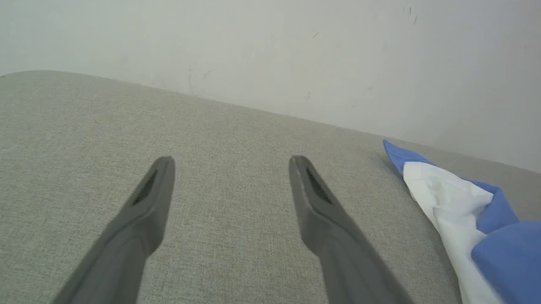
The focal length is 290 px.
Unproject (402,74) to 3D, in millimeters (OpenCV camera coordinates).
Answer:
(279, -166, 637)

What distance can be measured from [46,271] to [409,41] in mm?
667

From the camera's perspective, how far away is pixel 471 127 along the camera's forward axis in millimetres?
728

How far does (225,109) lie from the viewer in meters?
0.445

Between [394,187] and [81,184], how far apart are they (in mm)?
338

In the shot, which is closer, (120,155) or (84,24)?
(120,155)

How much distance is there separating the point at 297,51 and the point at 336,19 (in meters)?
0.096

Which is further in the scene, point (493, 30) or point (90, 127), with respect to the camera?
point (493, 30)

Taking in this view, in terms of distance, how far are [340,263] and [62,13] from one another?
0.693 meters

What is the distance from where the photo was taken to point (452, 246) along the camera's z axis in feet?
0.919

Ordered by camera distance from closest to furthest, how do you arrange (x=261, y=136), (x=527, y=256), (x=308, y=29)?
(x=527, y=256) → (x=261, y=136) → (x=308, y=29)

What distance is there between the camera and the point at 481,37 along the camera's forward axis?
23.53 inches

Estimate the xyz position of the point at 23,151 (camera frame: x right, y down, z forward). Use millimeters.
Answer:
(-241, 1, 259)

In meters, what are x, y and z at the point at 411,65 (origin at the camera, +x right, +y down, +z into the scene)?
(0.294, -0.183, 0.625)

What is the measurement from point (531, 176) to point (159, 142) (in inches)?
25.34

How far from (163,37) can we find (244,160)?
1.260 ft

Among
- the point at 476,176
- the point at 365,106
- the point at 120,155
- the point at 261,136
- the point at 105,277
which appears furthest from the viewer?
the point at 365,106

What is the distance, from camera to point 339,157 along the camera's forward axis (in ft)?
1.307

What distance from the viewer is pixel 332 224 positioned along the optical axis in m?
0.080

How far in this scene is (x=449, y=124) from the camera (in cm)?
72.0

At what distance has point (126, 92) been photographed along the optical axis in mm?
415

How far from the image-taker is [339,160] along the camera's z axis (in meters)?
0.392

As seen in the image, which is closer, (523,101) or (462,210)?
(462,210)
